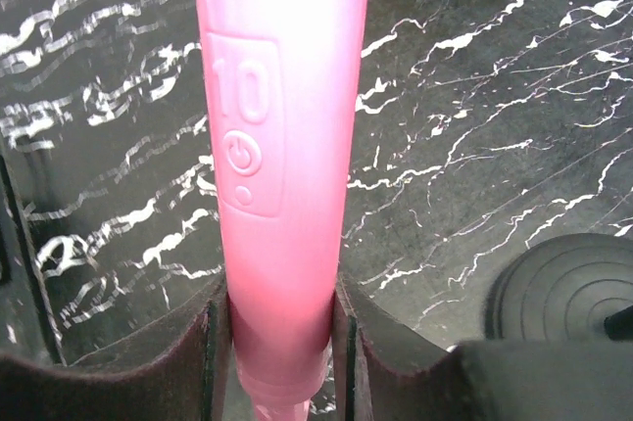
the pink microphone distance from lens:
74 mm
